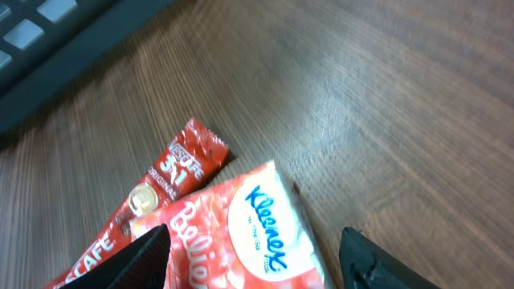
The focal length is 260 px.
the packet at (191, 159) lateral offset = 35 millimetres to the left
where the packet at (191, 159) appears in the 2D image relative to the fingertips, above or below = above
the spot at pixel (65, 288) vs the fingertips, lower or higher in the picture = lower
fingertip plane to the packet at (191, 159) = 56 millimetres
